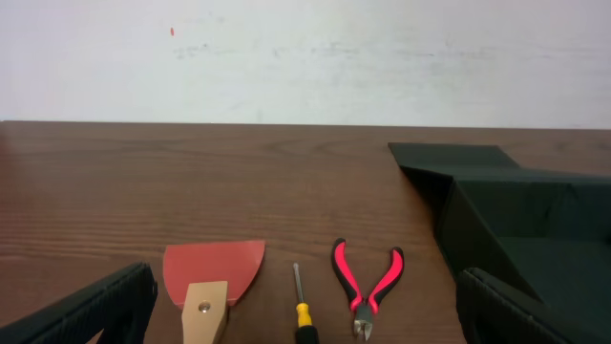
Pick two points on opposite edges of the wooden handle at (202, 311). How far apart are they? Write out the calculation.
Physical span ≈ 3.5 cm
Opposite edges: (182, 311), (226, 313)
Apparent span = sqrt((226 - 182)^2 + (313 - 311)^2) = 44 px
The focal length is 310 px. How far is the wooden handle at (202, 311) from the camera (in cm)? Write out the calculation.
Distance from the camera = focal length * physical span / apparent span = 310 * 3.5 / 44 = 24.7 cm
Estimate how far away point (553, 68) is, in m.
0.61
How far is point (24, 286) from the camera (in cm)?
28.4
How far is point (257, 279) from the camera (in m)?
0.30
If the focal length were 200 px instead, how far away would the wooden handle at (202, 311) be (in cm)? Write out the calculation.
Distance from the camera = focal length * physical span / apparent span = 200 * 3.5 / 44 = 15.9 cm
